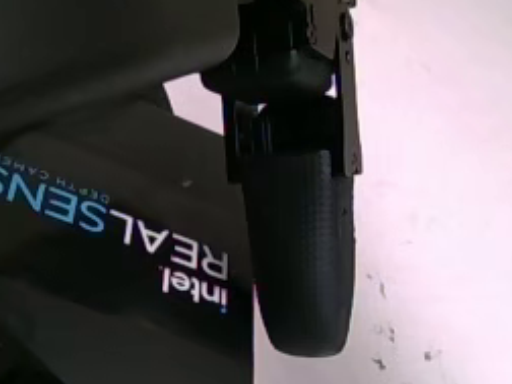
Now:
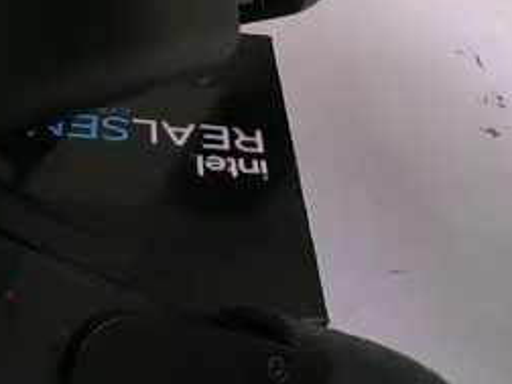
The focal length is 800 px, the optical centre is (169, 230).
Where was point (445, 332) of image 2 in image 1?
out of view
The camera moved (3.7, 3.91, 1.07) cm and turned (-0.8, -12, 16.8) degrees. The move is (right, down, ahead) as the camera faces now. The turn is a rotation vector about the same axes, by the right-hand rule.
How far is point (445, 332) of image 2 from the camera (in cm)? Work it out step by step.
Same point in image 1: out of view, so can't triangulate
Depth ≈ 18.6 cm
